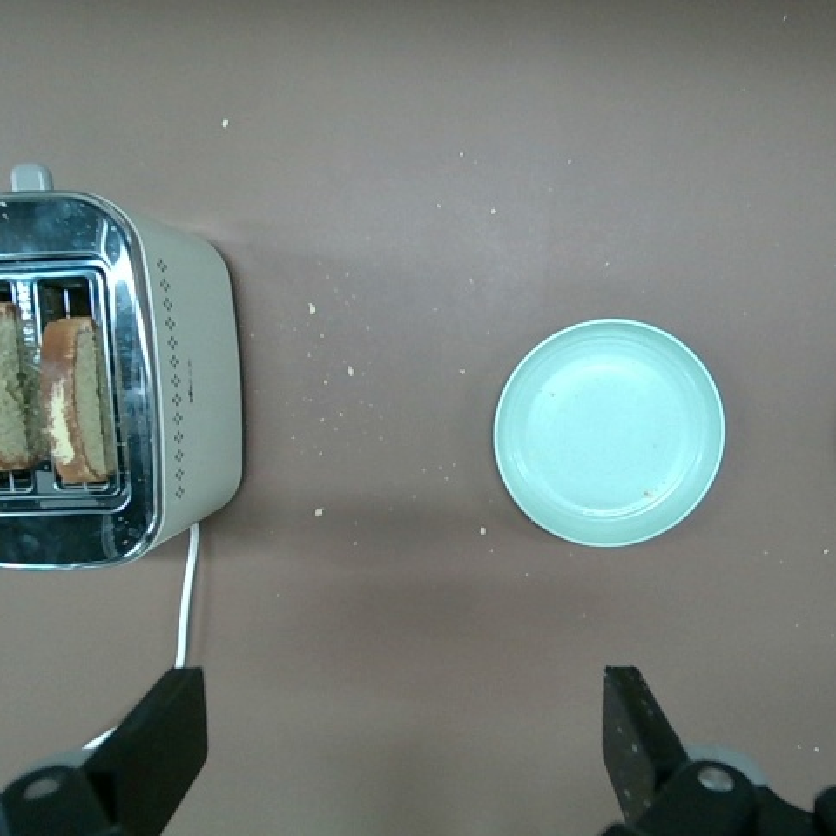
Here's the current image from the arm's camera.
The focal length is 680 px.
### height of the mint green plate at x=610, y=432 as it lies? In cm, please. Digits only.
1.6

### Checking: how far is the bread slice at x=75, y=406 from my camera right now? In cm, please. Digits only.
39.7

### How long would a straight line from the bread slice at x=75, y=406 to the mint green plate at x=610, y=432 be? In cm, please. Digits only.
41.6

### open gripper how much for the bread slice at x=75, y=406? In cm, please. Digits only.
3.9

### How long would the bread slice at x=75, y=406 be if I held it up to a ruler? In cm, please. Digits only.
9.9

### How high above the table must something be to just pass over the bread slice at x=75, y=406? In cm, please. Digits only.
22.4

